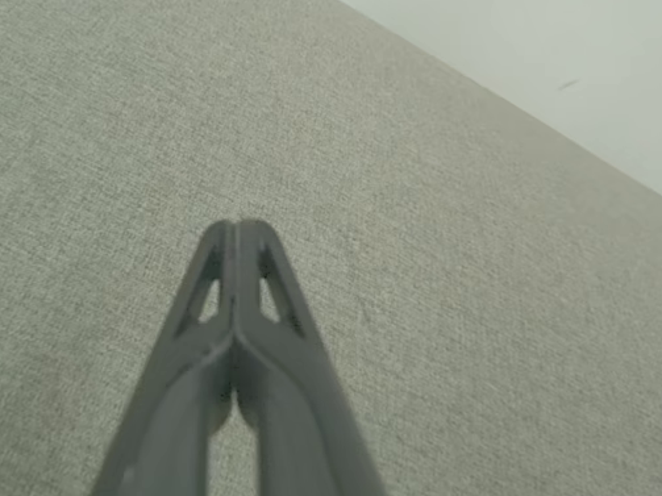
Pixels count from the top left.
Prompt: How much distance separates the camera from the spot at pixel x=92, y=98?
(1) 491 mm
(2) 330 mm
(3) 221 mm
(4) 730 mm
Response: (3) 221 mm

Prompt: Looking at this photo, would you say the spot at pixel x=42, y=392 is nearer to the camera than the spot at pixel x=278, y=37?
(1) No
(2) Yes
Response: (2) Yes

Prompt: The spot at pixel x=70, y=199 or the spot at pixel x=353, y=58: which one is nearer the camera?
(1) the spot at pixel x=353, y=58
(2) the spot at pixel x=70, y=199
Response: (2) the spot at pixel x=70, y=199

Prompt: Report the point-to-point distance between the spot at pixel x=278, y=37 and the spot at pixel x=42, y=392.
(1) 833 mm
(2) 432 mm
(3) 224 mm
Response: (3) 224 mm

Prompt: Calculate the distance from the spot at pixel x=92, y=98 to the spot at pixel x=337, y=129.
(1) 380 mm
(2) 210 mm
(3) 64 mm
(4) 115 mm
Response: (4) 115 mm

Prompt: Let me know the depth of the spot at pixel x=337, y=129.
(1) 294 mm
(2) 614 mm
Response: (1) 294 mm

